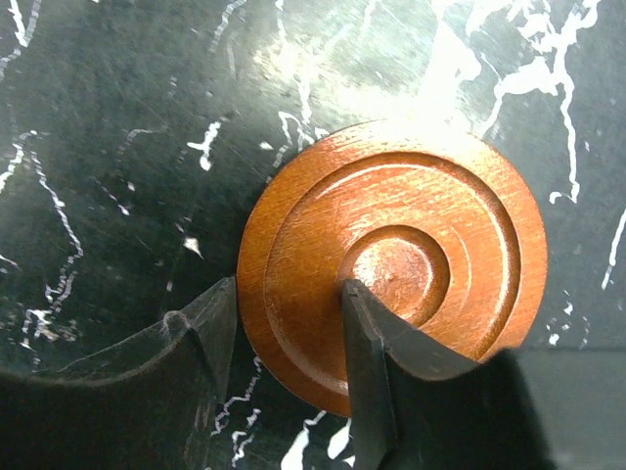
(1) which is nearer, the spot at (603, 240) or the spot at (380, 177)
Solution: the spot at (380, 177)
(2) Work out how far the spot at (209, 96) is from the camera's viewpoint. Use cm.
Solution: 13.9 cm
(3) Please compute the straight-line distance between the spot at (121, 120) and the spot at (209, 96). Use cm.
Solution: 3.0 cm
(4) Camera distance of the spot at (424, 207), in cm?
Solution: 14.3 cm
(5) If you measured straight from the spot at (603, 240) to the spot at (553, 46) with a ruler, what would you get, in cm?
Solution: 7.5 cm
